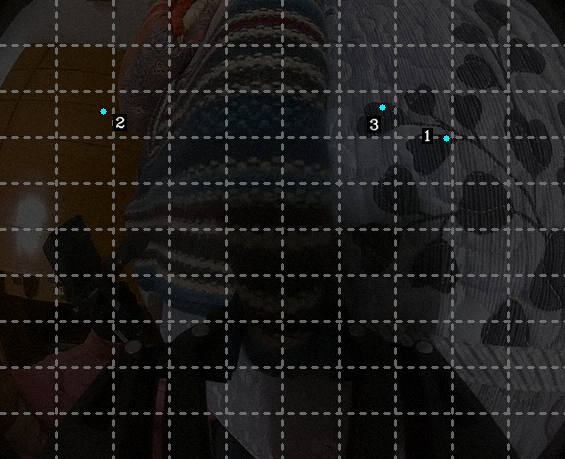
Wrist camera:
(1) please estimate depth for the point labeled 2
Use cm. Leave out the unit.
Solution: 142.4
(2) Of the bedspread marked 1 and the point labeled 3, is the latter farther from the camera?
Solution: yes
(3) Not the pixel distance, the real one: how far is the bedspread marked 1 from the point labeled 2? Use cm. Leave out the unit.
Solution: 245.1
